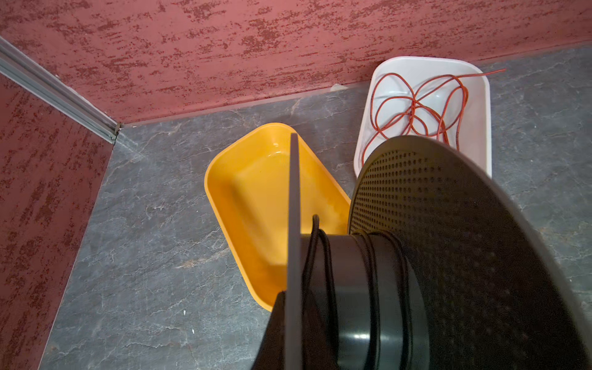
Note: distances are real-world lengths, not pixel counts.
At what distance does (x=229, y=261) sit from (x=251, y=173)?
0.147m

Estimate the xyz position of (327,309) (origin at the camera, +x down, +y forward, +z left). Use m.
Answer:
(0.056, 0.099, -0.016)

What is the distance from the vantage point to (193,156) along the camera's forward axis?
0.431m

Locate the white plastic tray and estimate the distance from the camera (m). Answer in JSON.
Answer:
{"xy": [474, 105], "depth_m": 0.315}

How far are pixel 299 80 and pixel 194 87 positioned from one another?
22.5cm

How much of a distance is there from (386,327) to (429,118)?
0.375m

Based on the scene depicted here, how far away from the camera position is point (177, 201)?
0.396 m

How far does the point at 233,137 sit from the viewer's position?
432mm

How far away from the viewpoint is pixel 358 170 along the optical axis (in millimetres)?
289

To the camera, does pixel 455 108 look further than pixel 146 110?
No

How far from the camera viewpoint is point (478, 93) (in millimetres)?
313

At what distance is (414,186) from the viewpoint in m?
0.105

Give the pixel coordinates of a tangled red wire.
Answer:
[413,105]

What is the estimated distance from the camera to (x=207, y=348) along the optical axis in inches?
11.58

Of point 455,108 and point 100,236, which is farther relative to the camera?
point 100,236

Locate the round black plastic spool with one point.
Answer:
[449, 240]

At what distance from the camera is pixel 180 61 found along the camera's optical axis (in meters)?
0.394

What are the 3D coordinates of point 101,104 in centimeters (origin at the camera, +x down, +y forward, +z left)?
(-17.0, 47.5, 44.0)

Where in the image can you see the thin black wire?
(329, 271)

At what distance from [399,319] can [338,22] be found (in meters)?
0.398

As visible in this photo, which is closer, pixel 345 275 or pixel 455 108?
pixel 345 275

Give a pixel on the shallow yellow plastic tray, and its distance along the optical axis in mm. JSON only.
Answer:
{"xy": [256, 198], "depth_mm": 367}
